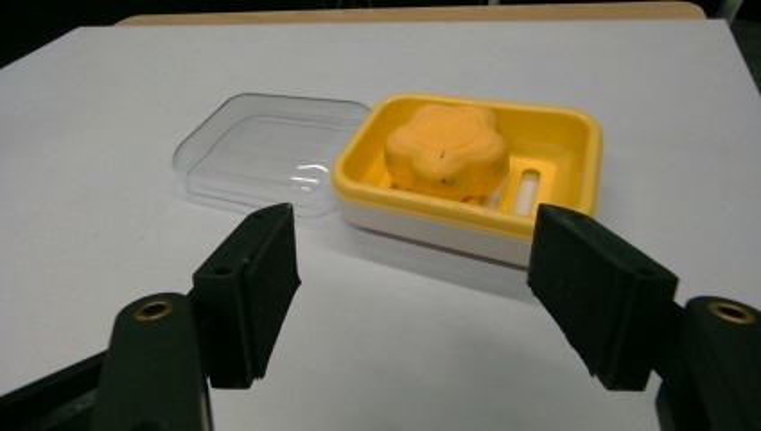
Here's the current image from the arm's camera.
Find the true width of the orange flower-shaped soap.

2.5in

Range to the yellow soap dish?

Roughly 8.5in from the viewpoint.

